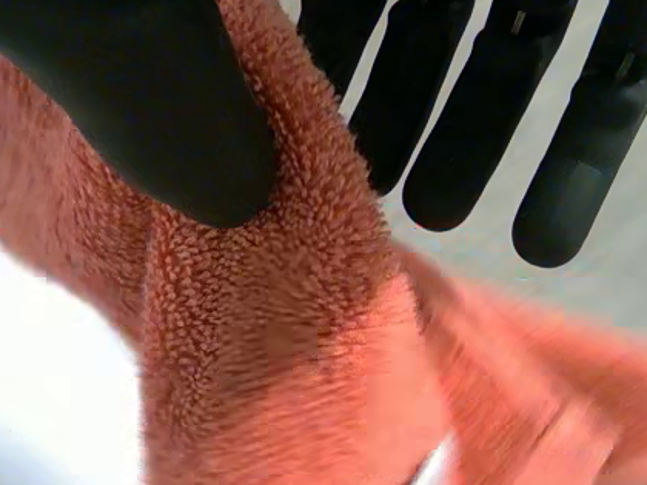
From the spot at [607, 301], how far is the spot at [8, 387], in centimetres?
45.7
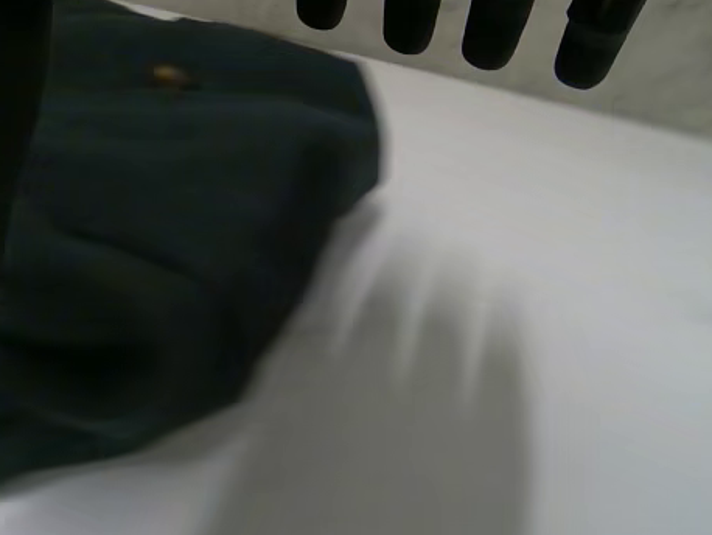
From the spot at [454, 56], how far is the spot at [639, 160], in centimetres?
23.5
